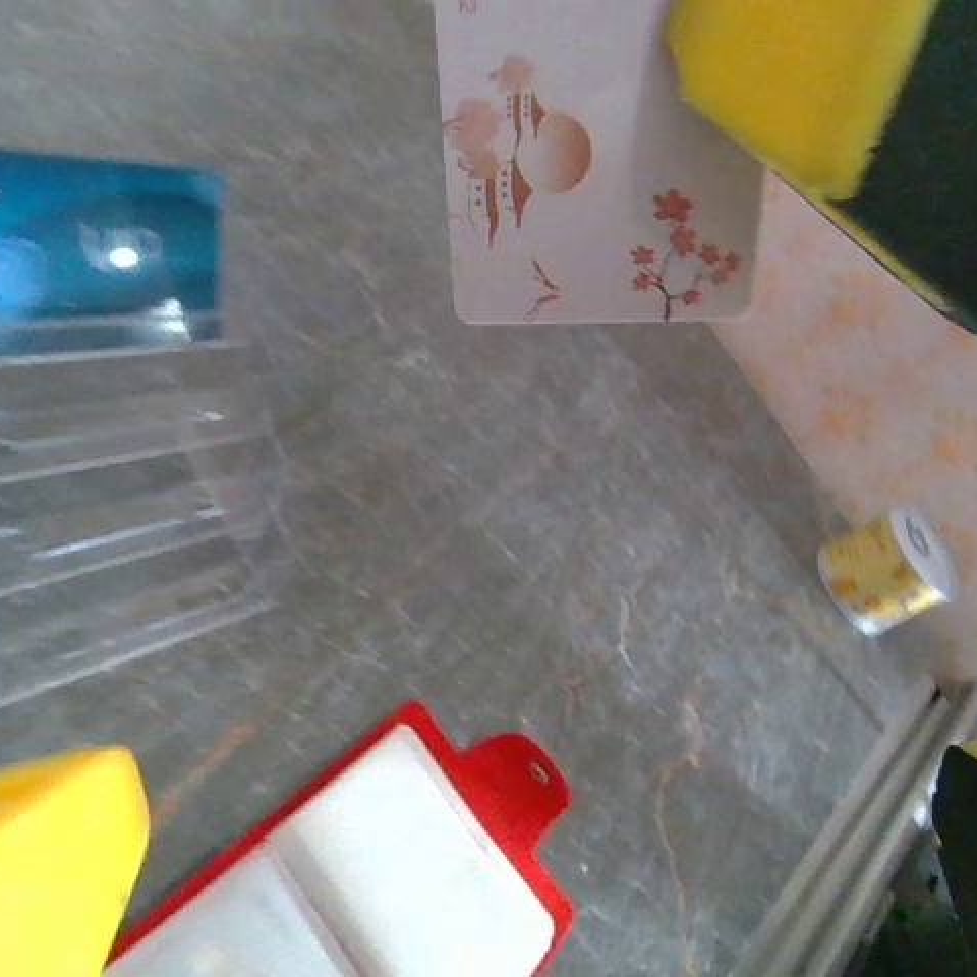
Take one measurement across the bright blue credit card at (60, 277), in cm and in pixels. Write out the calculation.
Actual size: about 5.3 cm
Edge pixels: (60, 157), (60, 351)
Apparent size = 351 - 157 = 194 px
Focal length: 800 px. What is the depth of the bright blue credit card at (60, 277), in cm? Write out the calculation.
Distance = focal length * actual size / apparent size = 800 * 5.3 / 194 = 21.9 cm
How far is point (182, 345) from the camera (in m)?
0.259
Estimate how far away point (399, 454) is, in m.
0.392
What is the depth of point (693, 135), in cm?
13.0
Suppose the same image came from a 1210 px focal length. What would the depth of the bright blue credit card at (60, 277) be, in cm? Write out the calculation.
Distance = focal length * actual size / apparent size = 1210 * 5.3 / 194 = 33.1 cm
